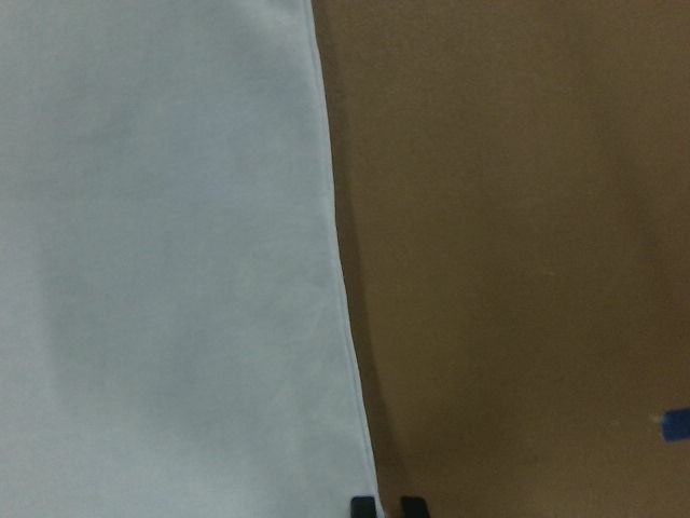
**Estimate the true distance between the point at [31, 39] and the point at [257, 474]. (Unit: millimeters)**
156 millimeters

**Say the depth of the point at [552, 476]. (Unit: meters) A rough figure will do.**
0.16 meters

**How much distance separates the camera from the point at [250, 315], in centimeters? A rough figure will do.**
16 centimeters

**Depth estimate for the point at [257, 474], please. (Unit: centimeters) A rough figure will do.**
16 centimeters

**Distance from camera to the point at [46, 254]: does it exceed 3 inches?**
Yes

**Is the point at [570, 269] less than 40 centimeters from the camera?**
Yes

